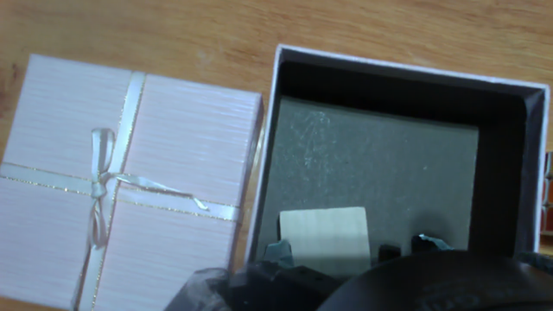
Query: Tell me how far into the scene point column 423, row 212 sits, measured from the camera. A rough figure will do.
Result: 27 cm
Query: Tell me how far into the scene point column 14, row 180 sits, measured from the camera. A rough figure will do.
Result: 24 cm
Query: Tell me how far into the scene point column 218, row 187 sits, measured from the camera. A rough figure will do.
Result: 24 cm
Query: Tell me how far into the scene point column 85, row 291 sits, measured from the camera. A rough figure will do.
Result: 23 cm
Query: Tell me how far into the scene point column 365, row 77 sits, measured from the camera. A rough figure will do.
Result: 23 cm
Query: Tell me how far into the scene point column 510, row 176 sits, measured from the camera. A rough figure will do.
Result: 23 cm
